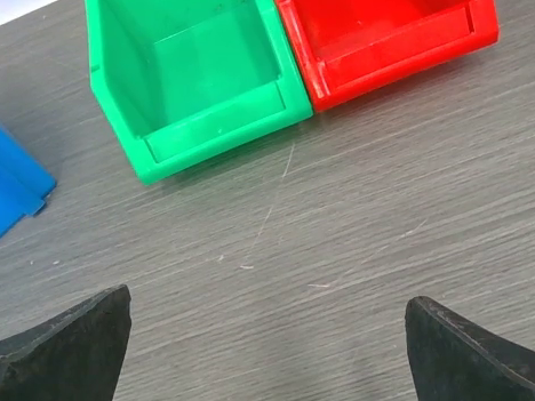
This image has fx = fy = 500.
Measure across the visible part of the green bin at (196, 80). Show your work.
Actual span ~ 12.0 cm
Edge pixels: (92, 87), (279, 18)
Span in the image = sqrt((279 - 92)**2 + (87 - 18)**2) = 199 px
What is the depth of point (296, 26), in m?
0.29
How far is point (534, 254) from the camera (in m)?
0.26
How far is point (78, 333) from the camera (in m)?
0.11
